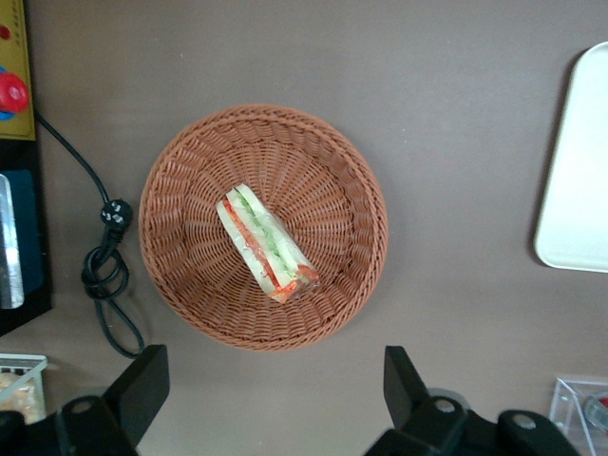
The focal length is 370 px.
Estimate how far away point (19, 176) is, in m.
0.43
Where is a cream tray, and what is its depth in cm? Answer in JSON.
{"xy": [579, 161], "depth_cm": 44.3}
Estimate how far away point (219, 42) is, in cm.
44.0
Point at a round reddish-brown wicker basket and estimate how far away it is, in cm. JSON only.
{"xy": [189, 172], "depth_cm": 45.2}
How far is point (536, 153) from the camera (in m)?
0.45
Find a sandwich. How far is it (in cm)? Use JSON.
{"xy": [266, 242], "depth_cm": 39.0}
